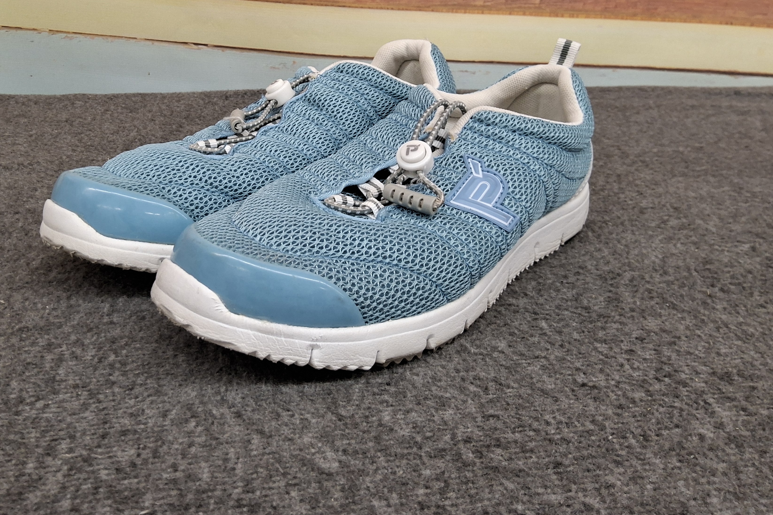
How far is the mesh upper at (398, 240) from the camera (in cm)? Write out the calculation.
Edge pixels: (231, 311), (591, 107)
Real span parallel to the image plane ≈ 20.2 cm
Span in pixels = √((591 − 231)² + (311 − 107)²) = 414 px
Focal length ≈ 620 px
Distance from the camera = focal length × real span / span in pixels = 620 × 20.2 / 414 = 30.3 cm
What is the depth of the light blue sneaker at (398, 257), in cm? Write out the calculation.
Edge pixels: (151, 300), (576, 47)
Real span parallel to the image plane ≈ 23.7 cm
Span in pixels = √((576 − 151)² + (300 − 47)²) = 495 px
Distance from the camera = focal length × real span / span in pixels = 620 × 23.7 / 495 = 29.7 cm
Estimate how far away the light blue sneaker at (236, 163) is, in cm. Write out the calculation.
Edge pixels: (50, 244), (448, 71)
Real span parallel to the image plane ≈ 25.8 cm
Span in pixels = √((448 − 50)² + (244 − 71)²) = 434 px
Distance from the camera = focal length × real span / span in pixels = 620 × 25.8 / 434 = 36.9 cm
